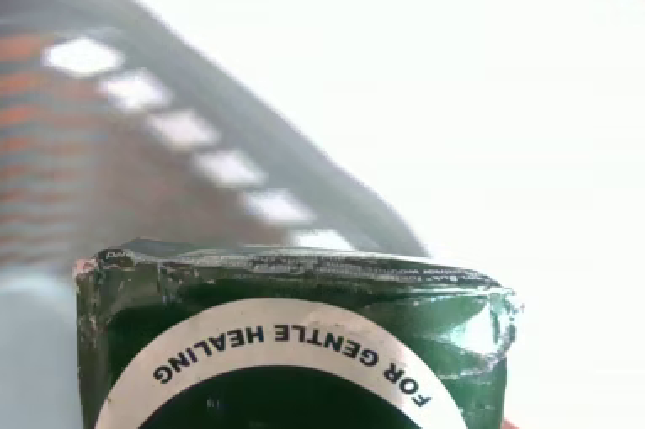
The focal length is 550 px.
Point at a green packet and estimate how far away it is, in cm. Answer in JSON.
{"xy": [293, 367], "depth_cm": 7.5}
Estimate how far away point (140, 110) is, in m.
0.324
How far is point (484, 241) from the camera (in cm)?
52.6
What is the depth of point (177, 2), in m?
0.518
